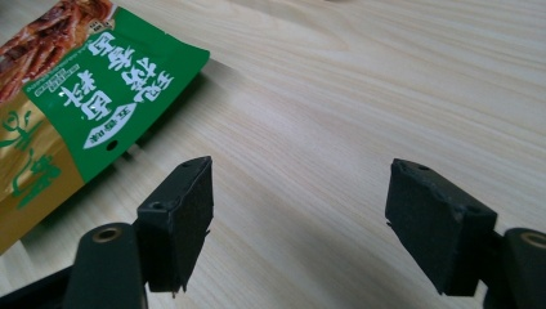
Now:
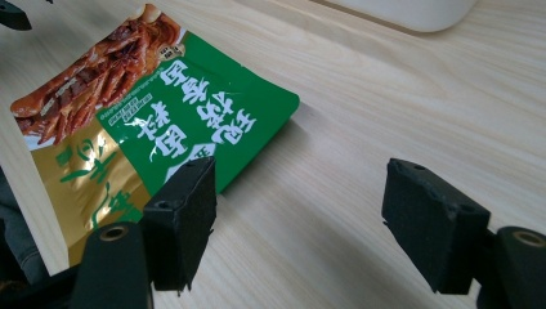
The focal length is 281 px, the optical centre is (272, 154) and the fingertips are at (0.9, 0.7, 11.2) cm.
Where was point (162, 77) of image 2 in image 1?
[90, 49]
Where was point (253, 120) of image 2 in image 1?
[171, 78]
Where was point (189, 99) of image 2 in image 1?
[115, 66]
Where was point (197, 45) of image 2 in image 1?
[126, 19]
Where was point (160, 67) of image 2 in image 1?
[88, 40]
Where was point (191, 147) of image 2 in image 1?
[114, 109]
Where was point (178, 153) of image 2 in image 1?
[103, 115]
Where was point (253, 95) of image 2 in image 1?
[174, 58]
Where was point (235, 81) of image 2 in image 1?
[159, 47]
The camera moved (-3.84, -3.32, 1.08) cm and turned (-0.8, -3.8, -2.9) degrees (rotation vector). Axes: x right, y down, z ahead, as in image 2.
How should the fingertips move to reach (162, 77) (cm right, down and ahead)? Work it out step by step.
Match in image 1: (90, 49)
Lens distortion: small
Without the rotation = (90, 49) rotated by (0.8, 3.8, 2.9) degrees = (120, 40)
Disparity in x = 120 - 162 = -42 px
Pixels from centre = 120 - 272 = -152 px
Depth = (focal length * move right - pixels from centre * move ahead) / disparity = (281 * (-3.84) - (-152) * 1.08) / (-42) = (-1079.04 - (-164.16)) / (-42) = -914.88 / (-42) = 21.8 cm
Right of the camera = (x - centre x) * depth / focal length = (162 - 272) * 21.8 / 281 = -8.5 cm
Down from the camera = (y - centre y) * depth / focal length = (77 - 154) * 21.8 / 281 = -6.0 cm
From the fingertips = (right, down, depth) - fingertips = (-8.5, -6.0, 21.8) - (0.9, 0.7, 11.2) = (-9.4, -6.7, 10.6) cm
Between the fingers? no
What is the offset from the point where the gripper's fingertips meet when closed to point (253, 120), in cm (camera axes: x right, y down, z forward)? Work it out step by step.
Match in image 1: (171, 78)
Lens distortion: small
Without the rotation = (171, 78) rotated by (0.8, 3.8, 2.9) degrees = (195, 71)
Disparity in x = 195 - 253 = -58 px
Pixels from centre = 195 - 272 = -77 px
Depth = (focal length * move right - pixels from centre * move ahead) / disparity = (281 * (-3.84) - (-77) * 1.08) / (-58) = (-1079.04 - (-83.16)) / (-58) = -995.88 / (-58) = 17.2 cm
Right of the camera = (x - centre x) * depth / focal length = (253 - 272) * 17.2 / 281 = -1.2 cm
Down from the camera = (y - centre y) * depth / focal length = (120 - 154) * 17.2 / 281 = -2.1 cm
From the fingertips = (right, down, depth) - fingertips = (-1.2, -2.1, 17.2) - (0.9, 0.7, 11.2) = (-2.1, -2.8, 6.0) cm
Between the fingers? no
